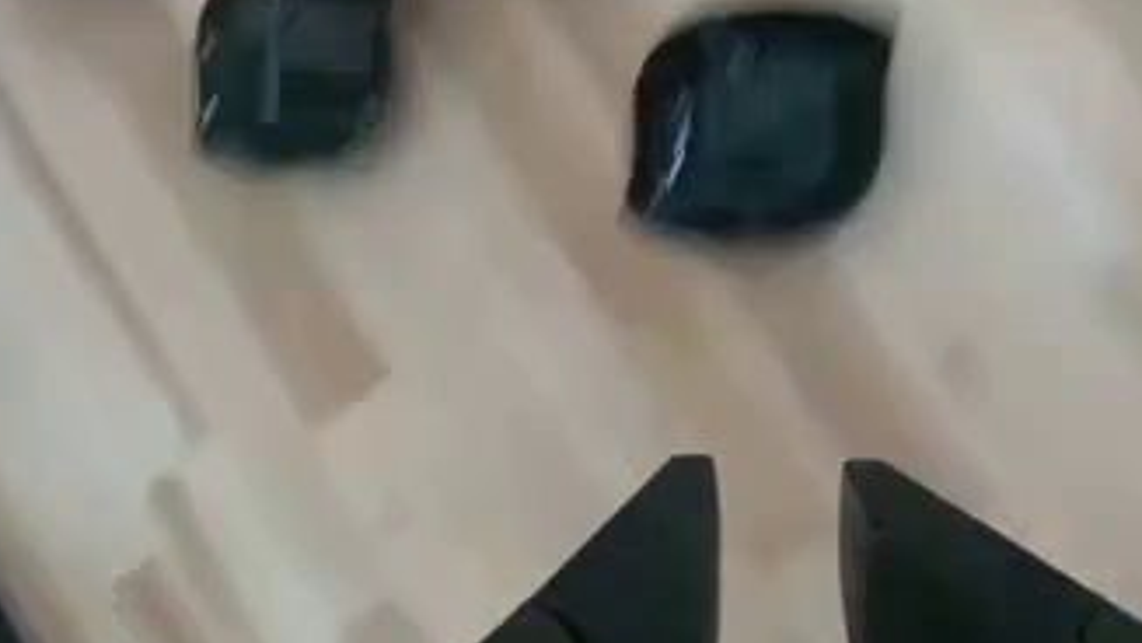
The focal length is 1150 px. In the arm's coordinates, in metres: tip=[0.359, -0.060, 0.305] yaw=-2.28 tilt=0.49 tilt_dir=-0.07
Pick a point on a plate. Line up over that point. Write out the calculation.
Plate: at (766, 120)
Where the gripper would land: (974, 393)
Offset right in the picture ≈ -0.065 m
Offset up in the picture ≈ 0.092 m
Picture right, in the arm's axes = (cos(yaw), sin(yaw)) = (cos(-2.28), sin(-2.28)) = (-0.651, -0.759)
Picture up, in the arm's axes = (-sin(yaw), cos(yaw)) = (0.759, -0.651)
Move = offset right × picture right + offset up × picture up = -0.065 × (-0.651, -0.759) + 0.092 × (0.759, -0.651) = (0.112, -0.011) m
Target = tip + move = (0.359, -0.060) + (0.112, -0.011) = (0.471, -0.071) m
Length of the move = √(0.112² + (-0.011)²) = 0.113 m
Already lined up (within 0.02 m)? 0.113 ≥ 0.02, so no
